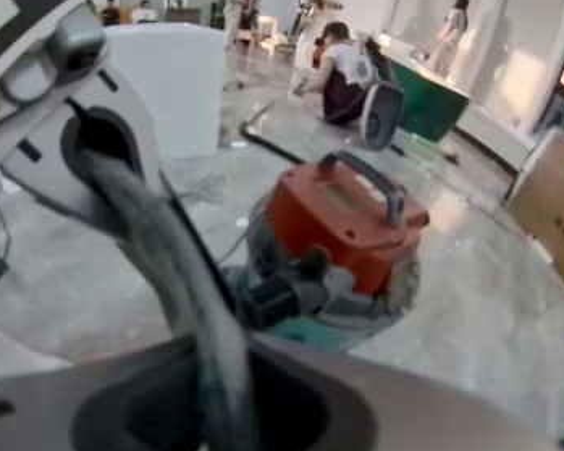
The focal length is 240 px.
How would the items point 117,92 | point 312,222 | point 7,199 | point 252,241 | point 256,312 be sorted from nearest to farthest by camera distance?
point 117,92 < point 256,312 < point 312,222 < point 252,241 < point 7,199

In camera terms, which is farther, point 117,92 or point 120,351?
point 120,351

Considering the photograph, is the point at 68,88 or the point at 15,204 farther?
the point at 15,204

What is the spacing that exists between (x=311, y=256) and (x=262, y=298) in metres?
0.069

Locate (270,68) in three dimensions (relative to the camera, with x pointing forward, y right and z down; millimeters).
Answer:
(3106, -89, -2231)

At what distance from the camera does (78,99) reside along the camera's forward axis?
92mm

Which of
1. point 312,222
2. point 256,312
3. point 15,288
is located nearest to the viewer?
point 256,312

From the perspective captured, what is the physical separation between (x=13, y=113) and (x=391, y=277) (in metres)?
0.382

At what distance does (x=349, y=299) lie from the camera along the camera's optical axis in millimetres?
310

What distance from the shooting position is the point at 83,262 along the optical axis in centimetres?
59.3

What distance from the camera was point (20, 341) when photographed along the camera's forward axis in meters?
0.378

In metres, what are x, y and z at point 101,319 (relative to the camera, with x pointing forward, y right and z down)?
(0.508, -0.466, 0.259)

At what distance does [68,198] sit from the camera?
0.096 m

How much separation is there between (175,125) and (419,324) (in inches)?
48.22

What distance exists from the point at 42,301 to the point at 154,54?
949 mm

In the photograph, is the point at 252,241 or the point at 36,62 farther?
the point at 252,241

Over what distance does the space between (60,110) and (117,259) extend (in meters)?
0.700

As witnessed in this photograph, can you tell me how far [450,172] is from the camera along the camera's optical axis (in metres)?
1.697

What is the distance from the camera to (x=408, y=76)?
184.1 centimetres

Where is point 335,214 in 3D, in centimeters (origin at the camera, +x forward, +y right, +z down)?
(30.1, 6.6, -1.4)

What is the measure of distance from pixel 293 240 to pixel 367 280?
0.107 metres

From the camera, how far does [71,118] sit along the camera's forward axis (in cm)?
9.1

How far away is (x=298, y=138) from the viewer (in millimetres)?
1496
